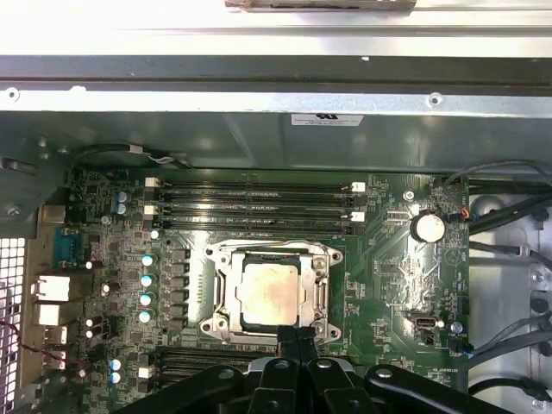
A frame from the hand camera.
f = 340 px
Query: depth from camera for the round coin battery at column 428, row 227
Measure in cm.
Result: 24.4 centimetres.
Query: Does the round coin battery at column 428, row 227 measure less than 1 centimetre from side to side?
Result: Nope.
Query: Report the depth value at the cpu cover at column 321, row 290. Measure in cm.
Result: 24.4 centimetres.
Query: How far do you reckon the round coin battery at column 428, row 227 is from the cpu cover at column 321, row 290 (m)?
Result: 0.089 metres.
